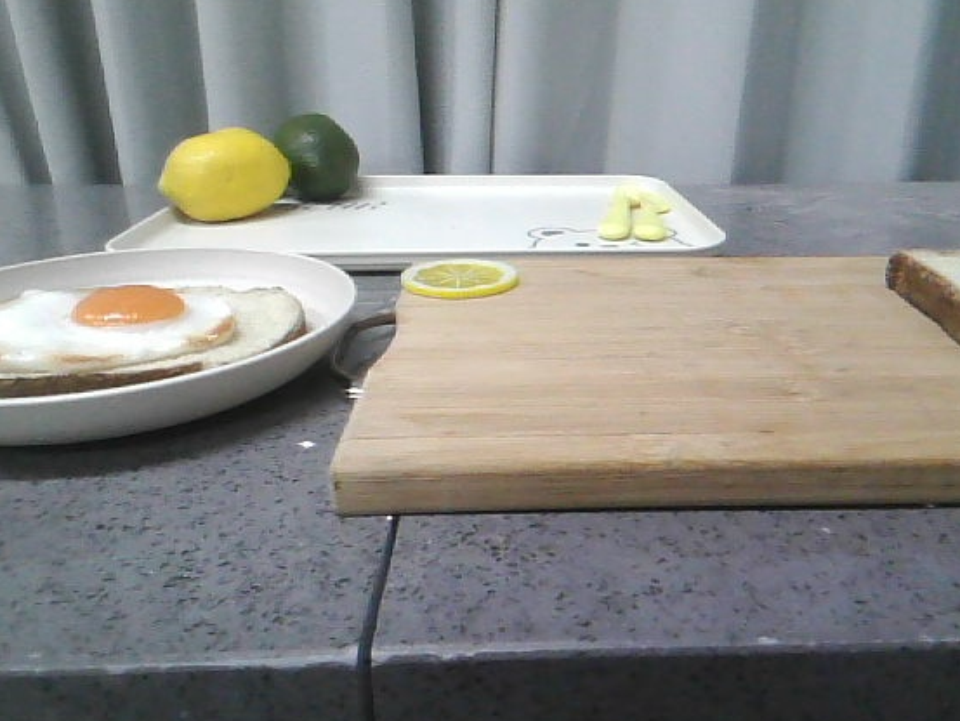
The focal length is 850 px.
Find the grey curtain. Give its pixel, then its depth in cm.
(94, 89), 85.2 cm
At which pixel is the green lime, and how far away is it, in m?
(322, 152), 0.656 m
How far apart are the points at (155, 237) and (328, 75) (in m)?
0.278
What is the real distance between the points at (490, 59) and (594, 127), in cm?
13.0
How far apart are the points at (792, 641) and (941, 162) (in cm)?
82.8
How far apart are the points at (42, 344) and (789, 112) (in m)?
0.738
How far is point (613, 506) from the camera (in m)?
0.261
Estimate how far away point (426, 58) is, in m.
0.802
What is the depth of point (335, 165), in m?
0.663
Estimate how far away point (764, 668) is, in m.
0.211
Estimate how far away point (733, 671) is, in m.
0.211
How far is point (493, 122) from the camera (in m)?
0.772
